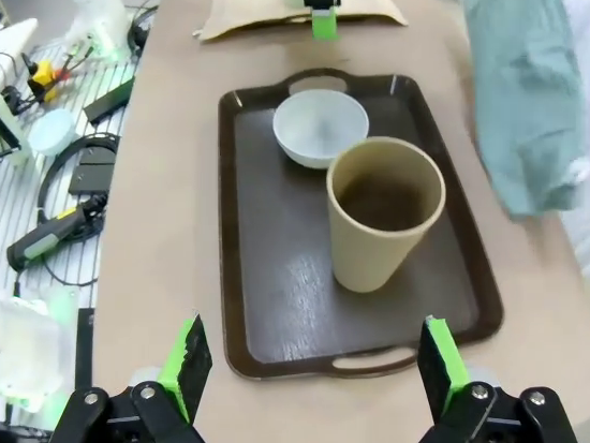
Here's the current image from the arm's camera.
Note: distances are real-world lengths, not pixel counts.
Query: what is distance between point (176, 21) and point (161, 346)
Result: 0.615 metres
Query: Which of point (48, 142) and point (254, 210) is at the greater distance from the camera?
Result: point (48, 142)
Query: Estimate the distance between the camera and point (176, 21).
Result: 0.681 metres
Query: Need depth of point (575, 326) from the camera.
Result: 0.366 metres
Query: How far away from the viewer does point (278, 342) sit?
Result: 0.381 metres
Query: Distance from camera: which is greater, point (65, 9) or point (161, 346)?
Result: point (65, 9)
